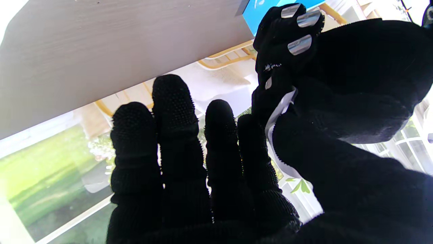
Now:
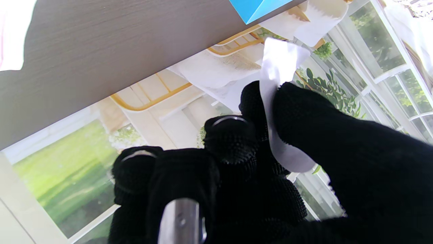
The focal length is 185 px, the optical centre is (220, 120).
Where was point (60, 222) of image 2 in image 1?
[29, 225]
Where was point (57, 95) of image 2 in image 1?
[36, 101]
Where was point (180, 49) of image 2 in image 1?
[168, 61]
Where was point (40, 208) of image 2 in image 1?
[11, 209]
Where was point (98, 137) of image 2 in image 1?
[78, 142]
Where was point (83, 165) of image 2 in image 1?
[59, 169]
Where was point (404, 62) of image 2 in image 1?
hidden
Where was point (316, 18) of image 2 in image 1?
hidden
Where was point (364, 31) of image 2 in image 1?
hidden
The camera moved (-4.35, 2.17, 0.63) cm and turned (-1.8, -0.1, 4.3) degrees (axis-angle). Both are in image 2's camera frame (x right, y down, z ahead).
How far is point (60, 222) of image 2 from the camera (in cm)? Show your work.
In image 1: (29, 225)
Lens distortion: too large to triangulate
Estimated depth ≈ 34.8 cm
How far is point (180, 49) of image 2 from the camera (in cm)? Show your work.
In image 1: (168, 61)
Lens distortion: small
Corrected for the turn = (168, 61) rotated by (1.8, 0.1, -4.3) degrees = (163, 59)
Parallax in x = 163 - 180 = -17 px
Pixels from centre = 163 - 220 = -57 px
Depth = (focal length * move right - pixels from centre * move ahead) / parallax = (185 * (-4.35) - (-57) * 0.63) / (-17) = (-804.75 - (-35.91)) / (-17) = -768.84 / (-17) = 45.2 cm
